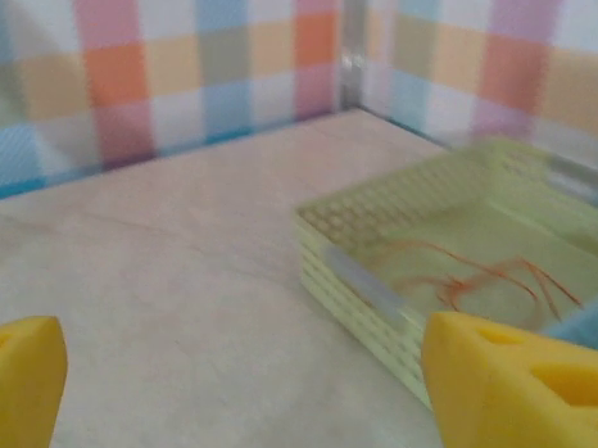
Depth-wise, along the approach, the green basket at 370,276 lies in front of the fingers by 21.7 cm.
The lateral offset of the green basket at 370,276 from the gripper fingertips is 9.4 cm to the right.
